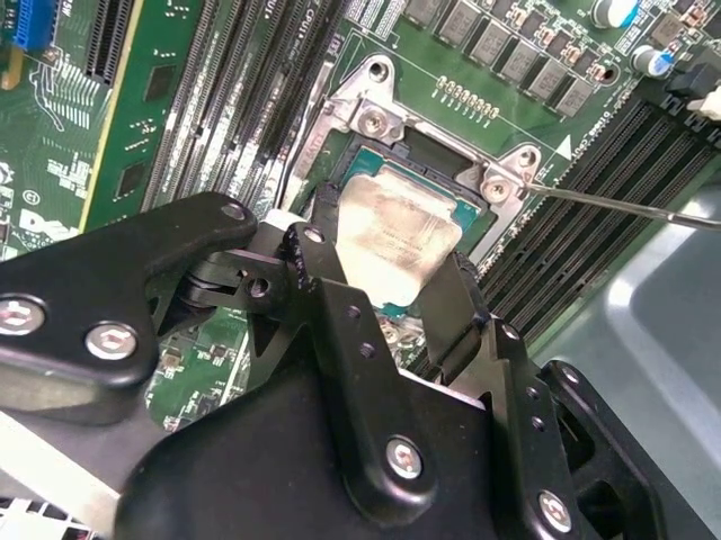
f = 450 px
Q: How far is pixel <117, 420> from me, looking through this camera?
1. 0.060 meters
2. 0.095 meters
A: 1
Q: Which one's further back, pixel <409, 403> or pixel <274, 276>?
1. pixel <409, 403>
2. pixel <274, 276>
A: 2
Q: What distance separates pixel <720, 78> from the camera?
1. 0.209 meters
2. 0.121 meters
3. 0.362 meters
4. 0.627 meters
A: 2
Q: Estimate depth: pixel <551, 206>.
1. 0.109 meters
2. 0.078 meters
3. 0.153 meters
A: 3
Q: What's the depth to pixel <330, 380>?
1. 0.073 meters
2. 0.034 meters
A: 1
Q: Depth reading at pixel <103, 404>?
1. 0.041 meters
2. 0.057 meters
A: 2
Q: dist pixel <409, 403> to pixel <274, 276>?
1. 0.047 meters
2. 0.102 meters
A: 1
